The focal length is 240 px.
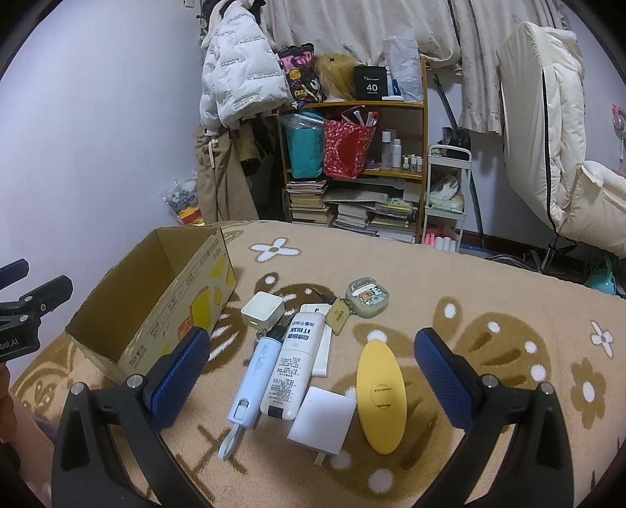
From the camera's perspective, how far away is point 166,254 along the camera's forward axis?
38.1 cm

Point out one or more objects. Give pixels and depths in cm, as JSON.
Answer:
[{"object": "blanket", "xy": [489, 281], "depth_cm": 34.3}, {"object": "blue power bank", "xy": [254, 379], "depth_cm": 22.7}, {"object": "white bottle", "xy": [294, 364], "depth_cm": 23.8}]

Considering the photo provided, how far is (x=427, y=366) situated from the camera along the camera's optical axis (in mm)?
86

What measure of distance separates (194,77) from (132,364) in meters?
1.592

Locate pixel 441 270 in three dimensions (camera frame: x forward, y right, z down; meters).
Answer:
(0.387, 0.231, 0.020)

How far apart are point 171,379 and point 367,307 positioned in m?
0.274

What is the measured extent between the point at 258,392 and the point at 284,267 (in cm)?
24.2

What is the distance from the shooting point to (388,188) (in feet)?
3.554

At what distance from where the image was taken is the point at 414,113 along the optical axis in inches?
37.40

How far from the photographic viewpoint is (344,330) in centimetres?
30.5

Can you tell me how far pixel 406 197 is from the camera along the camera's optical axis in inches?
41.53

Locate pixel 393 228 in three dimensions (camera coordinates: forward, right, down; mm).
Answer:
(1119, 398, -150)

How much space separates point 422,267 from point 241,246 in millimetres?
369

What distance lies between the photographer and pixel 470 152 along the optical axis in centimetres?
73.3

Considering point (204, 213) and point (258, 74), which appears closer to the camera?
point (258, 74)

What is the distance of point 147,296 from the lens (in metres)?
0.335

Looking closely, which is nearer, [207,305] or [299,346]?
[299,346]

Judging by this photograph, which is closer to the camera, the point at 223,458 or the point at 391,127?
the point at 223,458
